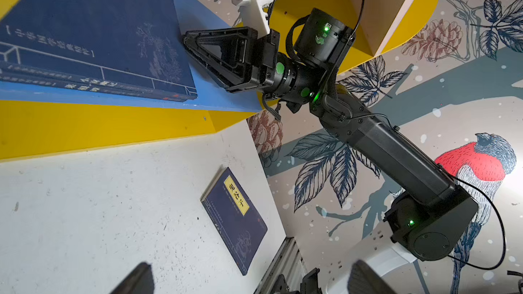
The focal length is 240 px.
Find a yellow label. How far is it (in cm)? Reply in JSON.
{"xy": [235, 194], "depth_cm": 58.2}
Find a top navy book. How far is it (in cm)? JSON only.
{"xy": [94, 24], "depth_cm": 17.9}
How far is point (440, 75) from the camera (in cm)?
69.0
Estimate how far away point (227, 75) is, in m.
0.302
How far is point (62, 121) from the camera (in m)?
0.288
